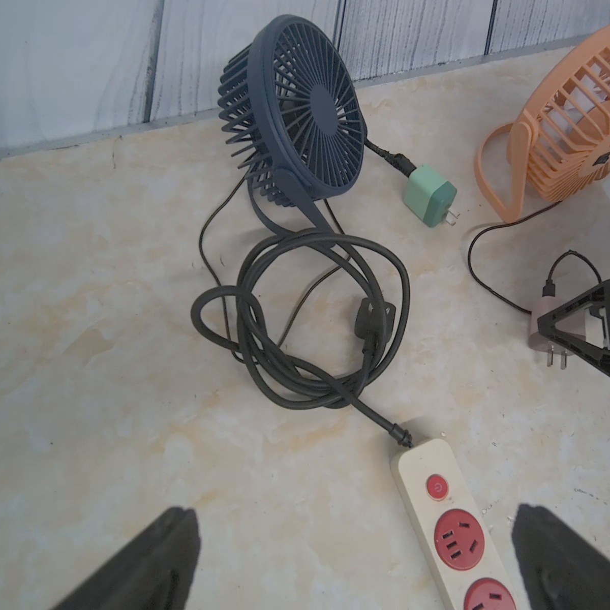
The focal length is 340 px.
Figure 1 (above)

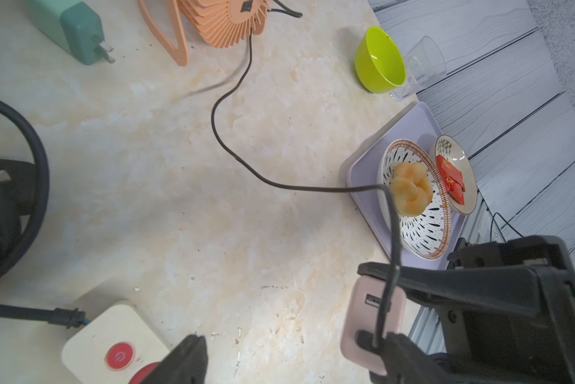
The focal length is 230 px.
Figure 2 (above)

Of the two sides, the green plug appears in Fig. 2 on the left.
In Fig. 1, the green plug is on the right.
